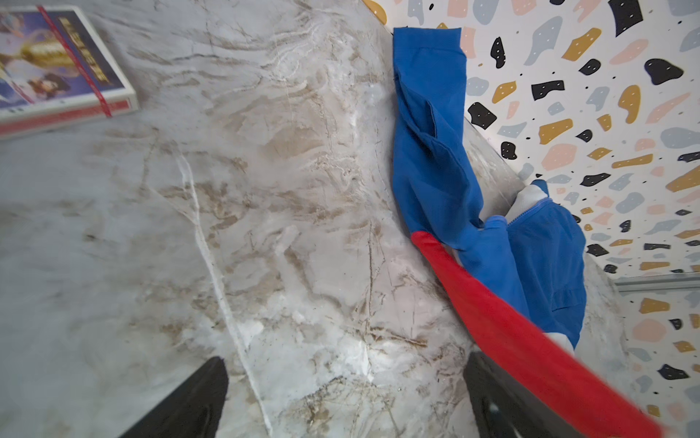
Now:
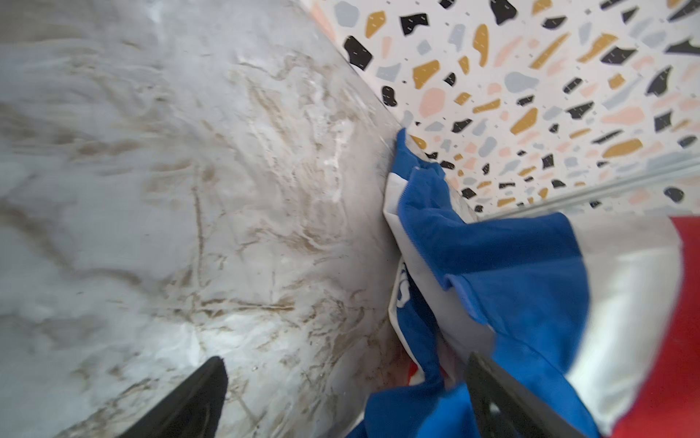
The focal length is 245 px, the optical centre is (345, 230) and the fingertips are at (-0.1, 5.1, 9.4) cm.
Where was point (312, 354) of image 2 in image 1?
[439, 390]
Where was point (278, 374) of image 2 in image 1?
[414, 400]
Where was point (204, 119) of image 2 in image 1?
[376, 189]
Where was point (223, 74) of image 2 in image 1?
[387, 154]
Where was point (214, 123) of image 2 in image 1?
[381, 192]
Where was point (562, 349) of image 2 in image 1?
out of view
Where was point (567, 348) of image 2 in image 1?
out of view
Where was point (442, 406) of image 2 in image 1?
out of view
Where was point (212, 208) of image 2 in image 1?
[378, 256]
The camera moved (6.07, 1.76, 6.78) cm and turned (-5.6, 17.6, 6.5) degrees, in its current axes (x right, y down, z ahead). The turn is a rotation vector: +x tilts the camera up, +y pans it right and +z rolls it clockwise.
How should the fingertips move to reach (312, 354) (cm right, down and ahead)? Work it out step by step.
Same point in image 1: (439, 390)
Lens distortion: small
With the camera's turn undone = (439, 390) rotated by (5.6, -17.6, -6.5) degrees = (371, 342)
Parallax in x = 371 − 312 = 59 px
Pixels from centre = 371 − 345 = 26 px
Depth = (focal length × move right − pixels from centre × move ahead) / parallax = (245 × 6.07 − 26 × 6.78) / 59 = (1487.15 − 176.28) / 59 = 1310.87 / 59 = 22.2 cm
Right of the camera ≈ -3.0 cm
Down from the camera ≈ 10.4 cm
From the fingertips = (right, down, depth) − fingertips = (-3.0, 10.4, 22.2) − (-0.1, 5.1, 9.4) = (-2.9, 5.3, 12.8) cm
Would closing now pinch that exact spot? no
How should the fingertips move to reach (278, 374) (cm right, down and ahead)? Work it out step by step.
Same point in image 1: (414, 400)
Lens distortion: small
With the camera's turn undone = (414, 400) rotated by (5.6, -17.6, -6.5) degrees = (351, 356)
Parallax in x = 351 − 278 = 73 px
Pixels from centre = 351 − 345 = 6 px
Depth = (focal length × move right − pixels from centre × move ahead) / parallax = (245 × 6.07 − 6 × 6.78) / 73 = (1487.15 − 40.68) / 73 = 1446.47 / 73 = 19.8 cm
Right of the camera ≈ -5.4 cm
Down from the camera ≈ 10.8 cm
From the fingertips = (right, down, depth) − fingertips = (-5.4, 10.8, 19.8) − (-0.1, 5.1, 9.4) = (-5.3, 5.7, 10.4) cm
Would closing now pinch that exact spot? no
